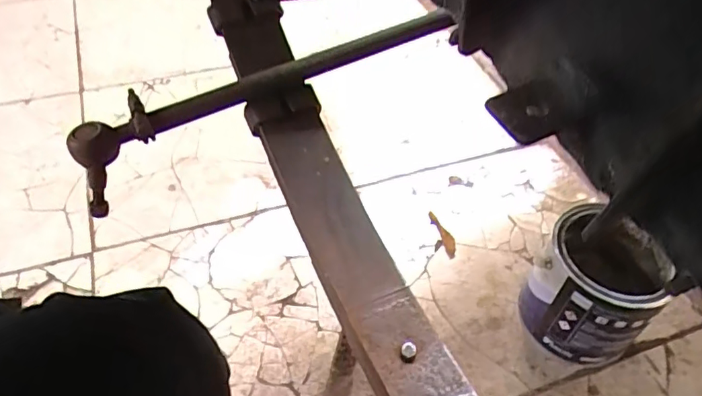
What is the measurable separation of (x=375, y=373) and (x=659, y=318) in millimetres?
512

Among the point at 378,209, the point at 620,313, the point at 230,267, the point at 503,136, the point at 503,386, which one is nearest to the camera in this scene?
the point at 620,313

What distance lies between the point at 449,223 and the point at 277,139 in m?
0.439

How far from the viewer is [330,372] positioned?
0.659 metres

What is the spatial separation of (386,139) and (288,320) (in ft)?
1.275

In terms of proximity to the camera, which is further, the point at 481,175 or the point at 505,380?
the point at 481,175

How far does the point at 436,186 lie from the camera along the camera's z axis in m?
0.887

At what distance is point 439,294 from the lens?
755mm

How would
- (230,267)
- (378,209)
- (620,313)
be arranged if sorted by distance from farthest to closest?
(378,209) > (230,267) > (620,313)

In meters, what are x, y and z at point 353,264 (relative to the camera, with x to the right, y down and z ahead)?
(0.002, 0.059, 0.469)

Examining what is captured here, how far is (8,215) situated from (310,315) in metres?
0.492

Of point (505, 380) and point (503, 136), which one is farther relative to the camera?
point (503, 136)

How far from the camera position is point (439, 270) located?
2.560ft

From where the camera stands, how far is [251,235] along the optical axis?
0.810m

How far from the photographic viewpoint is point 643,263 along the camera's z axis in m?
0.693

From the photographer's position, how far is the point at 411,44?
58.2cm

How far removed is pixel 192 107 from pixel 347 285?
0.230 metres

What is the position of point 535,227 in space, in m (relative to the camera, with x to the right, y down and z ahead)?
(0.291, 0.046, 0.836)

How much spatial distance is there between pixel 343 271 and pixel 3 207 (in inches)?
25.01

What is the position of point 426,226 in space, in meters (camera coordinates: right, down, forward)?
(0.120, 0.045, 0.841)

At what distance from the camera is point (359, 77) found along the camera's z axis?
67.0cm

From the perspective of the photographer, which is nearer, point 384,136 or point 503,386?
point 503,386

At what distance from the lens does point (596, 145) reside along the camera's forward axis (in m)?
0.150
